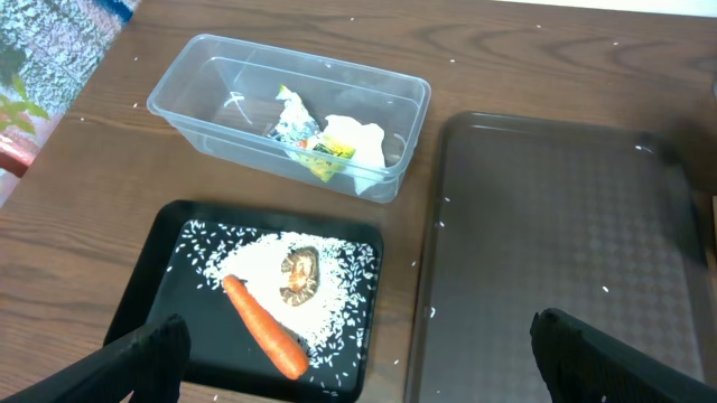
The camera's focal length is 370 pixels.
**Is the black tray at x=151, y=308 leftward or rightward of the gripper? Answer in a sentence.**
Aligning the TCP with the black tray at x=151, y=308 requires a shift to the left.

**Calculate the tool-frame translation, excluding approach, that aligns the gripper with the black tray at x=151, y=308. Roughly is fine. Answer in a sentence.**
To center the black tray at x=151, y=308 on the tool axis, the gripper moves 9 in left and 9 in down.

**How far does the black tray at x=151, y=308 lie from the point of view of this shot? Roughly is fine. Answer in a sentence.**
The image puts the black tray at x=151, y=308 at a depth of 16 in.

